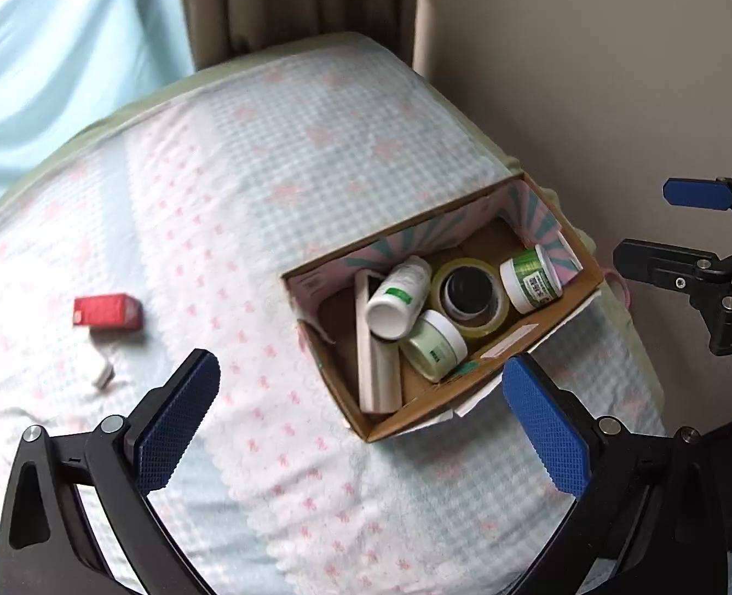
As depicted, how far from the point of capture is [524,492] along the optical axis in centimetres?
32.5

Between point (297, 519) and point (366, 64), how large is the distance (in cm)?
75.8

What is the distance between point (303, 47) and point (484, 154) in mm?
460

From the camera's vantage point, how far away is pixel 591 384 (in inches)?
14.69

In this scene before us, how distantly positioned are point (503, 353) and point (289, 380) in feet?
0.766

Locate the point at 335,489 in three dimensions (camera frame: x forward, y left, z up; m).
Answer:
(0.333, 0.033, -0.216)

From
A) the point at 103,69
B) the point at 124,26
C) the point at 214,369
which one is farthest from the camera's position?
the point at 103,69

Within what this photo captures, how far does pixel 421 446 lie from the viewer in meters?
0.351

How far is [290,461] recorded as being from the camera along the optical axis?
34.3cm

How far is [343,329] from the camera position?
39.0 cm

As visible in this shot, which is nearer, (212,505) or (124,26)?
(212,505)

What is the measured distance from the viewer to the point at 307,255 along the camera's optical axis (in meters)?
0.422

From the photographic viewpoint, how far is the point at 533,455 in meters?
0.341

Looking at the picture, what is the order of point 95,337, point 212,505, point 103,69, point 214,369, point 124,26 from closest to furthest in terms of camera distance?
1. point 214,369
2. point 212,505
3. point 95,337
4. point 124,26
5. point 103,69

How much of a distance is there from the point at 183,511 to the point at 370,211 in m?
0.465

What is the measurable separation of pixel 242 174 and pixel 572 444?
506 mm

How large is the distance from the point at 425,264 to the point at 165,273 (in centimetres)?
34.4

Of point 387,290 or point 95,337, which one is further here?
point 95,337

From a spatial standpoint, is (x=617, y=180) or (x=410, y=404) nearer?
(x=410, y=404)

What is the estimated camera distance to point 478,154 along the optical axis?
1.601ft

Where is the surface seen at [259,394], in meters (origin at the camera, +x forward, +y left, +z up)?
(0.367, 0.121, -0.114)

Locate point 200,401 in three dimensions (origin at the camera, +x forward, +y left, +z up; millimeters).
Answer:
(97, 53, -35)

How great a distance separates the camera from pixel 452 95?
2.440 feet
